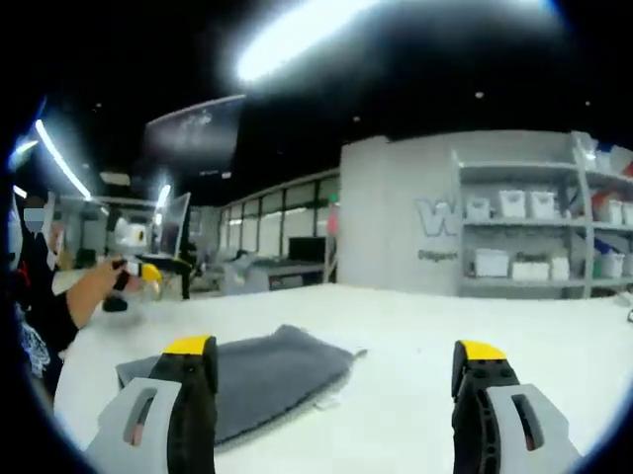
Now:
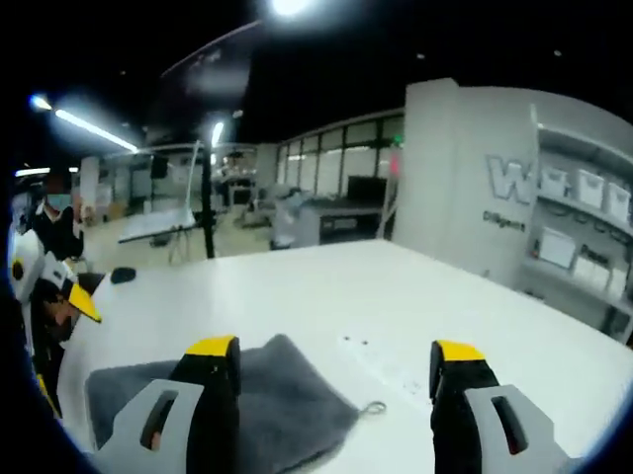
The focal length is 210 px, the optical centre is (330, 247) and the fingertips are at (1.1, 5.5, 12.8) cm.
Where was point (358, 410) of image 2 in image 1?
[352, 353]
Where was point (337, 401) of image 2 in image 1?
[336, 349]
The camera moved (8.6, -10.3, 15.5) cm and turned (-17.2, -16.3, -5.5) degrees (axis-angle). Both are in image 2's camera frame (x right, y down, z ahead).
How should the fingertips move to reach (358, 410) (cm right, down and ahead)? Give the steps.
In image 1: (352, 353)
Lens distortion: too large to triangulate
Depth by eye: about 18.8 cm
Right of the camera: about 3.2 cm
Down from the camera: about 19.1 cm
From the fingertips = (right, down, depth) - fingertips = (3.2, 19.1, 18.8) - (1.1, 5.5, 12.8) = (2.1, 13.6, 6.0) cm
Between the fingers? no
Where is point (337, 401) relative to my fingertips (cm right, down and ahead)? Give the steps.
In image 1: (336, 349)
Lens distortion: too large to triangulate
Depth by eye: about 19.5 cm
Right of the camera: about 0.8 cm
Down from the camera: about 17.9 cm
From the fingertips = (right, down, depth) - fingertips = (0.8, 17.9, 19.5) - (1.1, 5.5, 12.8) = (-0.3, 12.4, 6.7) cm
Between the fingers? no
